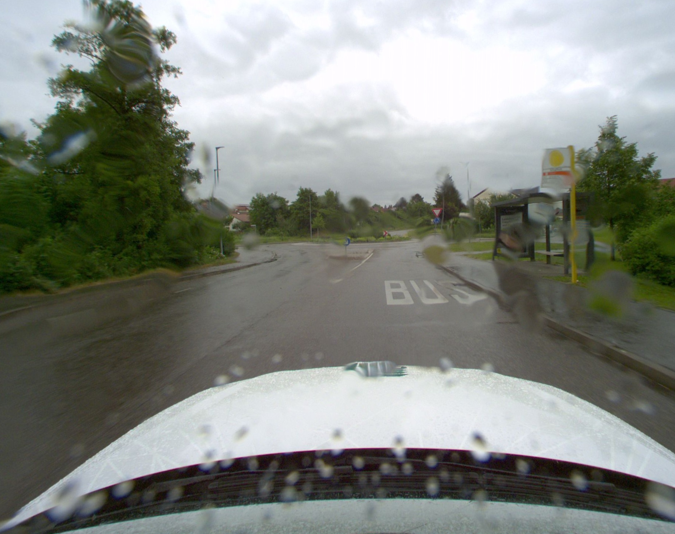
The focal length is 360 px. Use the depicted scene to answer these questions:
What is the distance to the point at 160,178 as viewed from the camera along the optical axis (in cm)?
1629

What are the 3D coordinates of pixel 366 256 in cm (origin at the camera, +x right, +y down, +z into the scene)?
(210, -78, 2481)

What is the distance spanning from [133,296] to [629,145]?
21192mm

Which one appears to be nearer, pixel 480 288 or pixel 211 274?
pixel 480 288

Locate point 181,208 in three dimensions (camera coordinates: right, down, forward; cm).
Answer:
(-1163, -447, 2807)

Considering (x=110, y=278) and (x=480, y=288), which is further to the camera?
(x=110, y=278)

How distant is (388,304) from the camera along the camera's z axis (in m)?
7.92

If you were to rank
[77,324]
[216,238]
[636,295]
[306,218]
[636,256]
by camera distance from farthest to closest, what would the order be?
[306,218], [216,238], [636,256], [77,324], [636,295]

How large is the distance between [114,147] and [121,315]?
12.4 metres

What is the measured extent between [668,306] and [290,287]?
886 cm

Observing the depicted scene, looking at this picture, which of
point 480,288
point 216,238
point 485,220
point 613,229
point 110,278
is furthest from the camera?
point 485,220

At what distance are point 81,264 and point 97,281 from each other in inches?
36.1

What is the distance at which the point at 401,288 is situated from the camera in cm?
1015

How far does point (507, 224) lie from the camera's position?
1453cm

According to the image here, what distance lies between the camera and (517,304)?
22.5 ft

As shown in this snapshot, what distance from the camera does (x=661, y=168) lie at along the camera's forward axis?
15.4 meters

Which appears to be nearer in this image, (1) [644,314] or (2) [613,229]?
(1) [644,314]

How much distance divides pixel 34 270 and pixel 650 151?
2394 centimetres

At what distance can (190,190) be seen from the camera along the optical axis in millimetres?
29526

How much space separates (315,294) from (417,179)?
831 inches

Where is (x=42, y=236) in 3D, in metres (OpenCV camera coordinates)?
(-10.45, -1.18, 13.93)

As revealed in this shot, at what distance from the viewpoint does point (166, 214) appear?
57.0ft

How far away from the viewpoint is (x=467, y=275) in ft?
37.9
